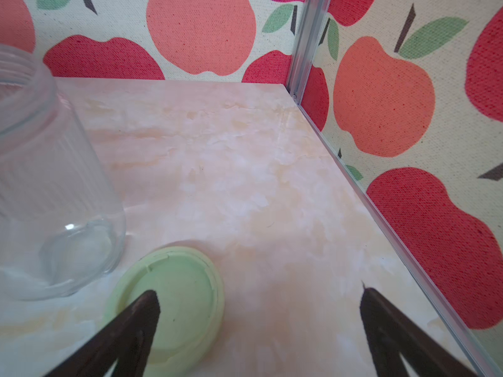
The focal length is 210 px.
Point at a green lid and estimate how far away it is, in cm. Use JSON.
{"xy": [177, 271], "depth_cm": 16.8}
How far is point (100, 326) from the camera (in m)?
0.143
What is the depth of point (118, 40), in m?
0.358
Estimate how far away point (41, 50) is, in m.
0.335
